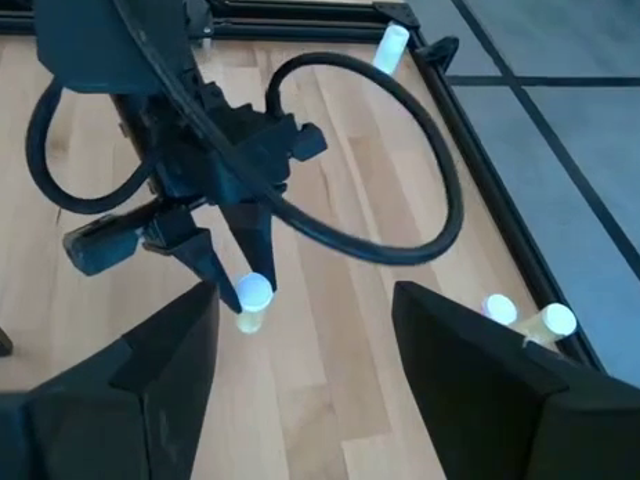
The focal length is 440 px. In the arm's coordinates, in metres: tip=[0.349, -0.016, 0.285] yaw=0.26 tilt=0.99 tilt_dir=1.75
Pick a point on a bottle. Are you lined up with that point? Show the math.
Bottle: pixel (253, 298)
Where the gripper would land if it went straight down: (227, 470)
Error right in the image ≈ 0.006 m
Error up in the image ≈ 0.090 m
Image right, in the arm's axes = (cos(yaw), sin(yaw)) = (cos(0.26), sin(0.26)) = (0.966, 0.257)
Image up, in the arm's axes = (-sin(yaw), cos(yaw)) = (-0.257, 0.966)
Move = error right * image right + error up * image up = 0.006 * (0.966, 0.257) + 0.090 * (-0.257, 0.966) = (-0.017, 0.088) m
New position = tip + move = (0.349, -0.016) + (-0.017, 0.088) = (0.332, 0.072) m
Distance to move = sqrt((-0.017)^2 + 0.088^2) = 0.090 m
Lined up (within 0.02 m)? 0.090 >= 0.02, so no
